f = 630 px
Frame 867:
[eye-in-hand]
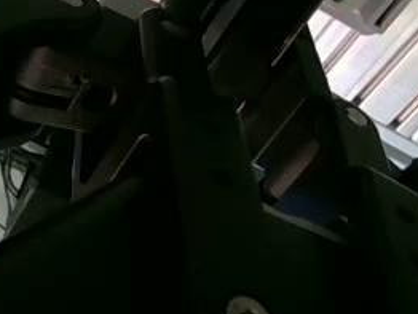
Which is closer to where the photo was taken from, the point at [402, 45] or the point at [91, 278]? It looks like the point at [91, 278] is nearer.
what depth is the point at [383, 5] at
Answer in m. The camera is 0.419 meters from the point at [383, 5].
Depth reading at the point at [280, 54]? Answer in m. Approximately 0.141 meters.
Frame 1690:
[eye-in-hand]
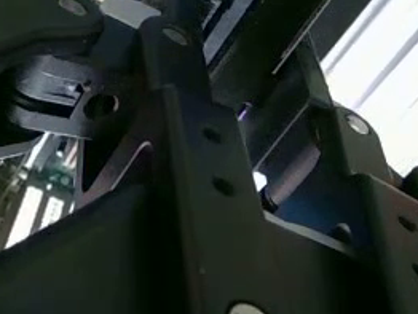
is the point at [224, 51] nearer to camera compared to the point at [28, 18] Nope.
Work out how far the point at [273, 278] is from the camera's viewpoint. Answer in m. Close to 0.076 meters.
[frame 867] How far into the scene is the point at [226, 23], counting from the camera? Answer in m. That's 0.134 meters.
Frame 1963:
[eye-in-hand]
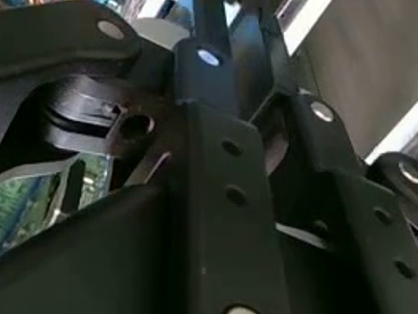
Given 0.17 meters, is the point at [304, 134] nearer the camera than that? Yep.
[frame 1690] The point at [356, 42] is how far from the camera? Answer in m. 0.469 meters.
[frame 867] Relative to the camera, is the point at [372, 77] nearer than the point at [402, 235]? Nope.
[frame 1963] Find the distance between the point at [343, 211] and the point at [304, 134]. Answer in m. The distance is about 0.024 meters.
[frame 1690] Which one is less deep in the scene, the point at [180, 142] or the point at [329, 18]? The point at [180, 142] is nearer.
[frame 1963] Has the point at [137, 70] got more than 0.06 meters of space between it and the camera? Yep.
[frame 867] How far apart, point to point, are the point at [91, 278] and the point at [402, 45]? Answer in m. About 0.440 meters.
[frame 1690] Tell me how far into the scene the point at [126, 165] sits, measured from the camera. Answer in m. 0.103 meters from the camera.
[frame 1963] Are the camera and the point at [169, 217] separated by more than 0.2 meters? Nope.
